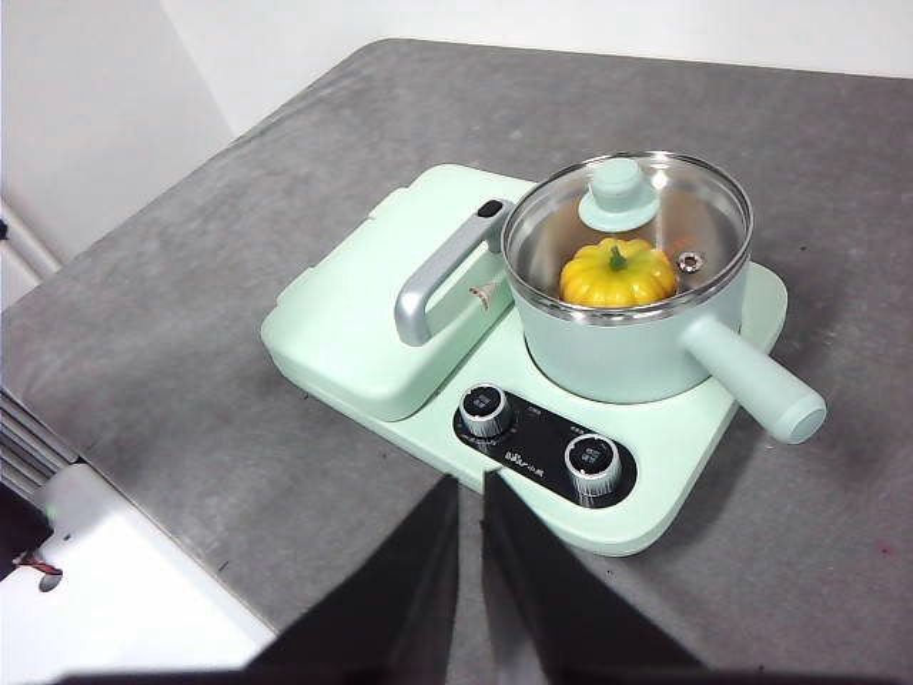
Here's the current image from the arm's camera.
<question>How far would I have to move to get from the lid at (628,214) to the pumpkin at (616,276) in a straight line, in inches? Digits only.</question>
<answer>2.2</answer>
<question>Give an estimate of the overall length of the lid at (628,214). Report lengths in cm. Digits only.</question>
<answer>15.4</answer>
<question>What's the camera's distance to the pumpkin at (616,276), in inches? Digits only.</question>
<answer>17.3</answer>
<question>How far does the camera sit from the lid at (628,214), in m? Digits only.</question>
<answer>0.396</answer>
